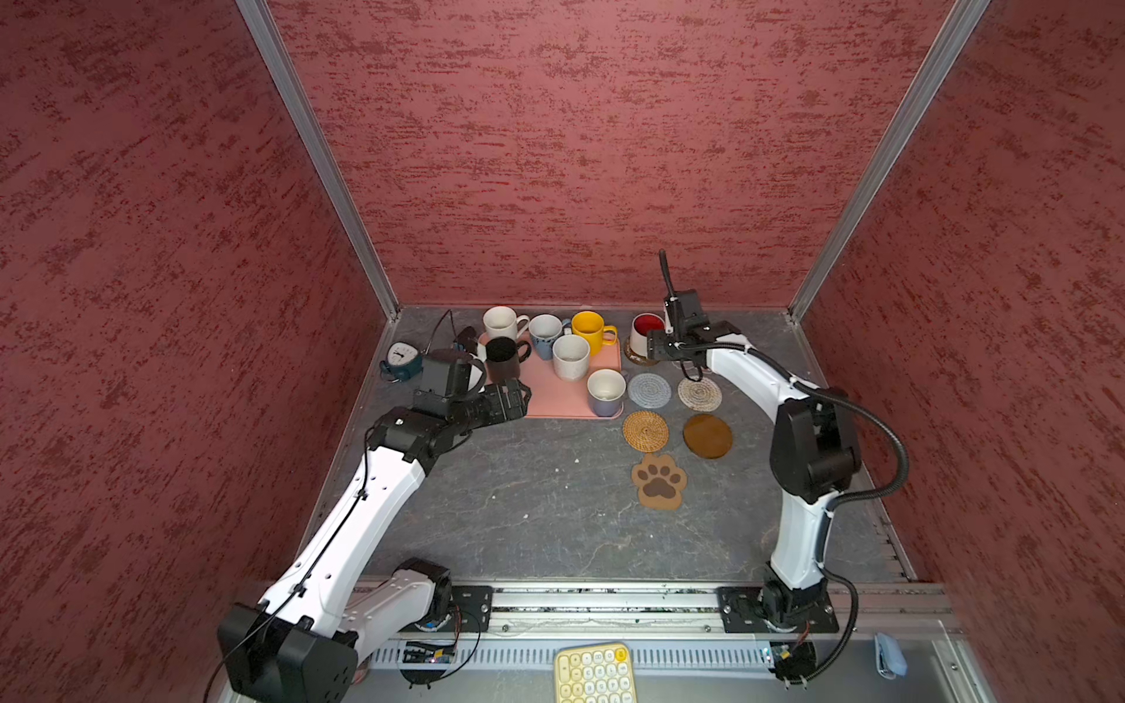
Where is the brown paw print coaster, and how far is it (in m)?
(660, 483), 0.908 m
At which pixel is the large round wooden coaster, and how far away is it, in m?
(707, 436), 0.989 m
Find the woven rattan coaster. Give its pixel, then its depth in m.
(645, 431), 0.986 m
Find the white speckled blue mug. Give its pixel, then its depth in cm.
(544, 327), 108.1 cm
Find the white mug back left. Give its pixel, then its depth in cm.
(500, 320), 110.6 cm
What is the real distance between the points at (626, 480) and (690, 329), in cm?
37.7
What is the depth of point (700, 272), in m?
1.166
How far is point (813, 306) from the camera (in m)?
1.210
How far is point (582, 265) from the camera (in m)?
1.146
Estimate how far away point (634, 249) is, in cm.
110.2
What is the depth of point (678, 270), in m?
1.162
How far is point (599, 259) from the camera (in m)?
1.133
